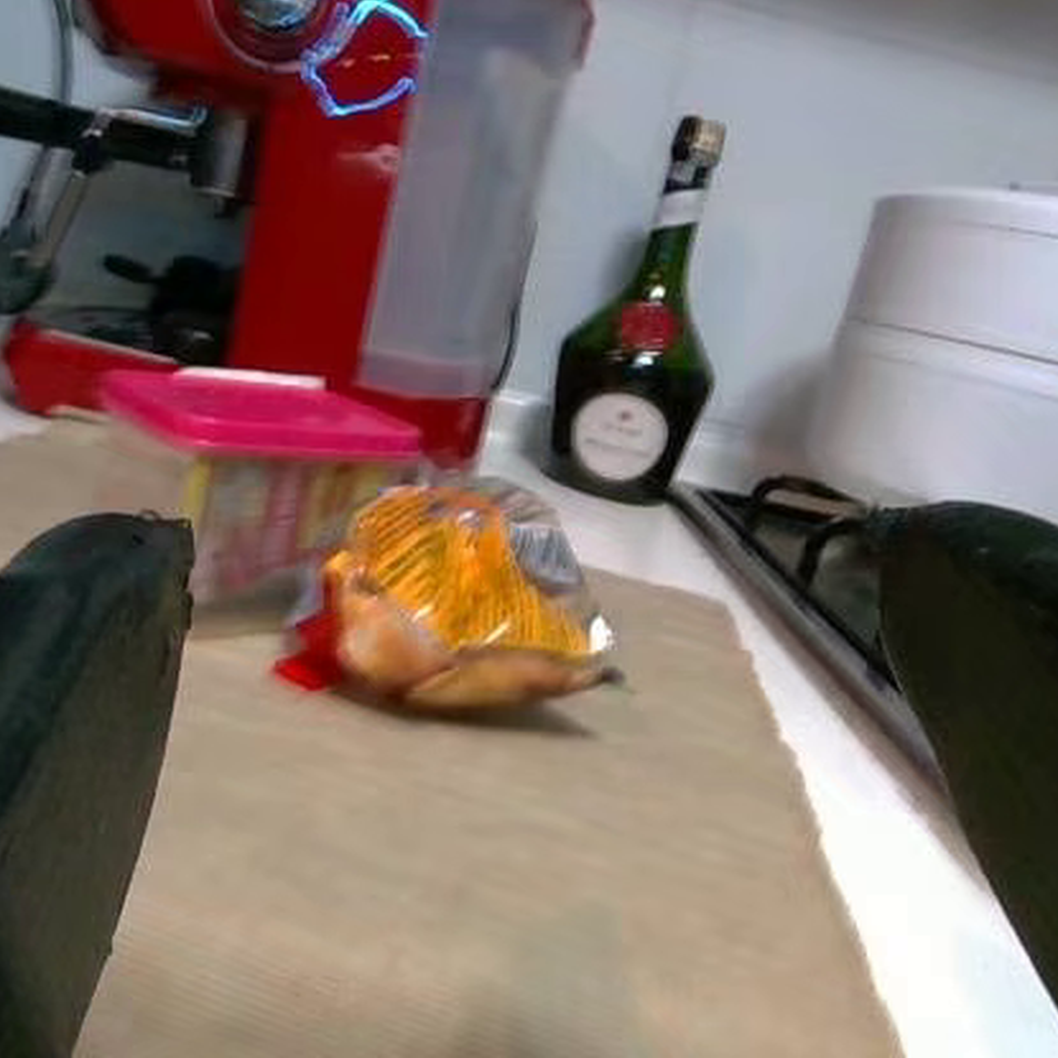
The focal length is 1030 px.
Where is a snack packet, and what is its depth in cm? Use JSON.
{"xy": [455, 605], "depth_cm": 26.7}
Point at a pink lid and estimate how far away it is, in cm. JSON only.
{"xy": [200, 414], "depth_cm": 27.7}
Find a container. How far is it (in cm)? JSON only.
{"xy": [268, 465], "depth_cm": 28.7}
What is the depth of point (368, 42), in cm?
48.5
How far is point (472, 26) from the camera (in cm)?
48.9
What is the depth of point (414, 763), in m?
0.244
